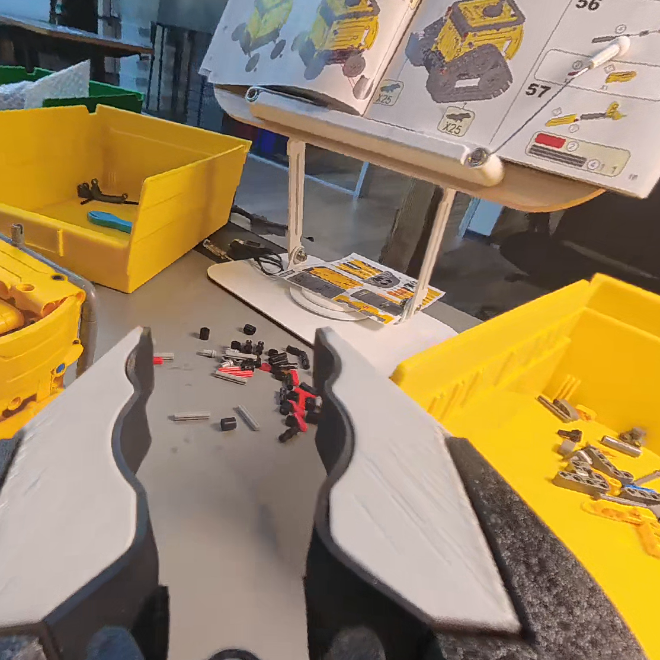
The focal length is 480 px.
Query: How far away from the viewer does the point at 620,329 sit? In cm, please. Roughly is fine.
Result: 41 cm
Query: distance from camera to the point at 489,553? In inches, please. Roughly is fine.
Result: 3 in
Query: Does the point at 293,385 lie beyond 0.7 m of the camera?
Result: no
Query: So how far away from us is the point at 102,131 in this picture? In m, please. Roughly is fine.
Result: 0.61 m
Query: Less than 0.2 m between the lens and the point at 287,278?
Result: no
